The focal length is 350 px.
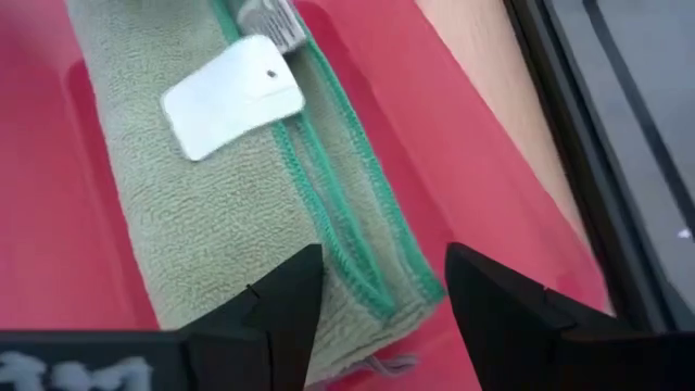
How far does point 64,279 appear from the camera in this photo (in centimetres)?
17.0

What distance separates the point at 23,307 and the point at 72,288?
21 mm

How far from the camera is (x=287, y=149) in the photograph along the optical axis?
12.6cm

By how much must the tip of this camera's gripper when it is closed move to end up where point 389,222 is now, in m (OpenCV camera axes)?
(0.004, -0.010, 0.018)

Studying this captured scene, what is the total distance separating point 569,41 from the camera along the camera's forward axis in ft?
0.843

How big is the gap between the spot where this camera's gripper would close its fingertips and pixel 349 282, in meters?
0.013

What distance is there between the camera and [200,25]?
0.145m

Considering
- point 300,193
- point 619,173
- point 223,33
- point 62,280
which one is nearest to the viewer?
point 300,193

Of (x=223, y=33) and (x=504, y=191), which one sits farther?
(x=504, y=191)

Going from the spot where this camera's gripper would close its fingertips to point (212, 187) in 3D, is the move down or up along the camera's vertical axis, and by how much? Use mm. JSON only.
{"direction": "up", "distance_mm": 22}

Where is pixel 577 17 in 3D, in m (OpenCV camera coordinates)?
(0.178, -0.140, 0.271)

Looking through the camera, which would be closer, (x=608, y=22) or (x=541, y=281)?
(x=541, y=281)

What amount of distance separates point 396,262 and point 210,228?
0.065 metres

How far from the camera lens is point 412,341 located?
0.174 metres

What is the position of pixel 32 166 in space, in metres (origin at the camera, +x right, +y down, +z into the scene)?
(-0.171, -0.017, 0.188)

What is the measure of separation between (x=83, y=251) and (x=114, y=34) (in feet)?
0.349

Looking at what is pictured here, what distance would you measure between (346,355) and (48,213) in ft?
0.576

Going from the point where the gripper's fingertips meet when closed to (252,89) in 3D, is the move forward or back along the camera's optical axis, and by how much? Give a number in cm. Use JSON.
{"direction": "forward", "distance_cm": 2.2}

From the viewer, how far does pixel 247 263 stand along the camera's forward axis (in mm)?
117

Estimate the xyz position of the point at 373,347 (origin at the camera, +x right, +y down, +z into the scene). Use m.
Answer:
(0.008, 0.047, 0.111)

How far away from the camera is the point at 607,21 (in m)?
0.280

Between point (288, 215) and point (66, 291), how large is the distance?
0.131 meters

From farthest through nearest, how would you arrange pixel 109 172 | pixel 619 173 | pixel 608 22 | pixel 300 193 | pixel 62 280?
pixel 608 22, pixel 619 173, pixel 109 172, pixel 62 280, pixel 300 193

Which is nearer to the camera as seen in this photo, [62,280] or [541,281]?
[62,280]

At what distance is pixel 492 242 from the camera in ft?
0.656

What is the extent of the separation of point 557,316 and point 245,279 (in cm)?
8.9

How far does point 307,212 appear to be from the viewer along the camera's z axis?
12.0 cm
